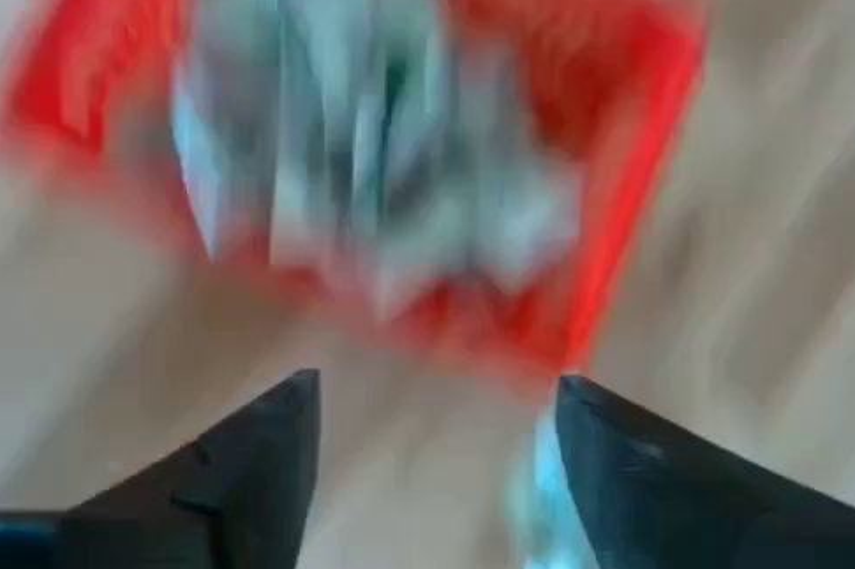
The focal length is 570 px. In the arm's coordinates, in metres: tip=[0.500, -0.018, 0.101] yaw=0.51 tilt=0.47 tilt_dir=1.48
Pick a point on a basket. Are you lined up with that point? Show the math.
Basket: at (623, 141)
Going straight down, the gripper lands at: (352, 369)
Gap right in the image ≈ 0.071 m
Gap up in the image ≈ 0.070 m
Image right, in the arm's axes = (cos(yaw), sin(yaw)) = (cos(0.51), sin(0.51)) = (0.873, 0.488)
Image up, in the arm's axes = (-sin(yaw), cos(yaw)) = (-0.488, 0.873)
Move = gap right · image right + gap up · image up = 0.071 · (0.873, 0.488) + 0.070 · (-0.488, 0.873) = (0.028, 0.096) m
Goal = tip + move = (0.500, -0.018) + (0.028, 0.096) = (0.528, 0.078) m
Distance to move = √(0.028² + 0.096²) = 0.100 m
Lined up (within 0.02 m)? 0.100 ≥ 0.02, so no
